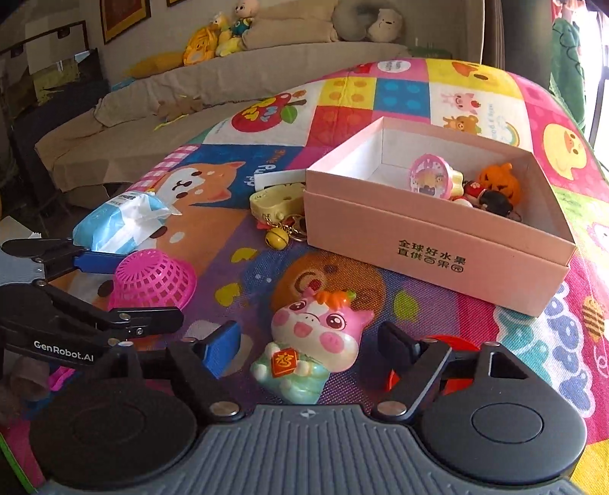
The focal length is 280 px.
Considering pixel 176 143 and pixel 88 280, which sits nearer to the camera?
pixel 88 280

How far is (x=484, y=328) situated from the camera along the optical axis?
16.5 centimetres

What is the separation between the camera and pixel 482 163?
284 mm

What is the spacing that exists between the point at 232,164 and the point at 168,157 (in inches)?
6.07

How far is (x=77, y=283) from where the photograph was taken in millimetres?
224

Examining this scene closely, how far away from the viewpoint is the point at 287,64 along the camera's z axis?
1.076 m

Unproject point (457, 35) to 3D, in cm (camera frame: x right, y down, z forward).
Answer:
(62.9, -93.7, 79.2)

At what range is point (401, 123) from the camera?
0.313 m

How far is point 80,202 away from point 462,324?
2.076m

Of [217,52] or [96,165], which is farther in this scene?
[217,52]

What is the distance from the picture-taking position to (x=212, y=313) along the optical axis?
19.4cm

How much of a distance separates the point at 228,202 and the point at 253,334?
18.5 centimetres

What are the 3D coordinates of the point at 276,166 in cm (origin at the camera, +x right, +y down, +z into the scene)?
(-4.5, -12.7, 38.2)

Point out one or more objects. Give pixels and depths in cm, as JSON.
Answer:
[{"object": "yellow keychain", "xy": [275, 203], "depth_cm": 24.8}, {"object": "pink box", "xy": [430, 243], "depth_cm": 17.8}, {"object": "pig toy", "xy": [312, 338], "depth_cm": 12.6}]

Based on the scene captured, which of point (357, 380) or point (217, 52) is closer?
point (357, 380)

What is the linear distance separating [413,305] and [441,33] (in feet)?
4.549

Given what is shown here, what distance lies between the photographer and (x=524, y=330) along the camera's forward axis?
0.517 feet

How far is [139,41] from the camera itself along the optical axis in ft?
4.523
